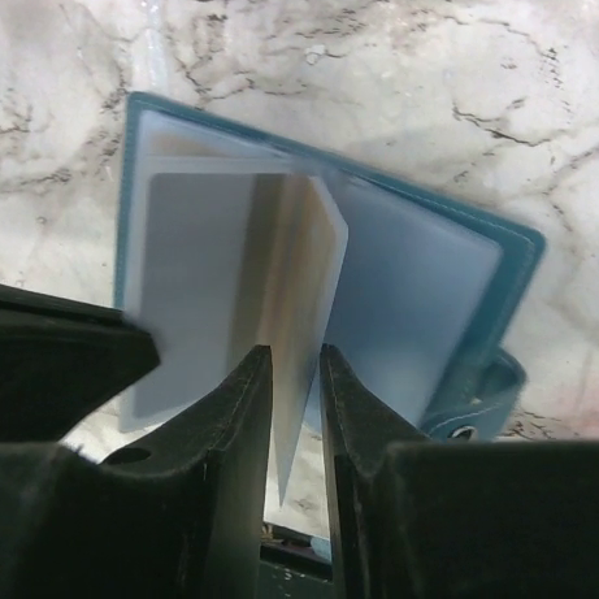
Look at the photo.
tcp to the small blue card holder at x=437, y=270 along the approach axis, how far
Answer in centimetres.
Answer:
3.7 centimetres
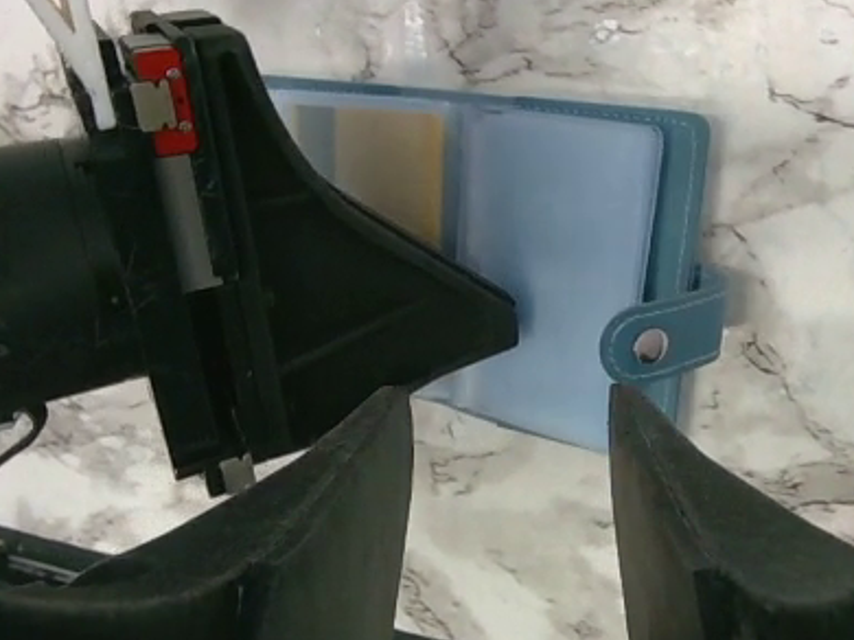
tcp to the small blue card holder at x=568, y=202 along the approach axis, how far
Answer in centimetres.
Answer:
9.5 centimetres
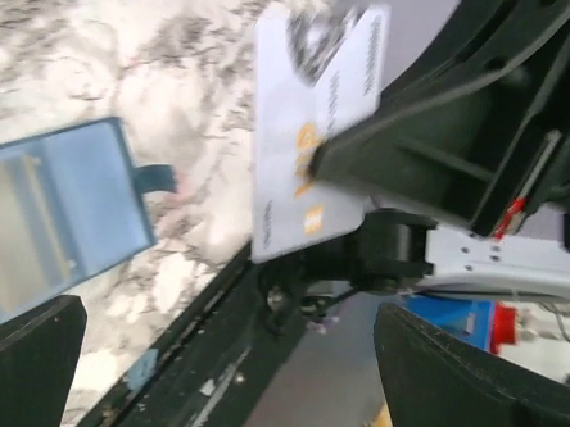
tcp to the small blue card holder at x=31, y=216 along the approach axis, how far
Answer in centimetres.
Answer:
13.7 centimetres
